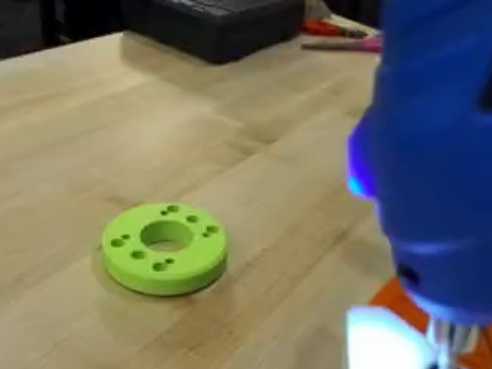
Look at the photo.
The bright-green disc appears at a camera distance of 16.5 inches.
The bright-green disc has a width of 3.3 inches.
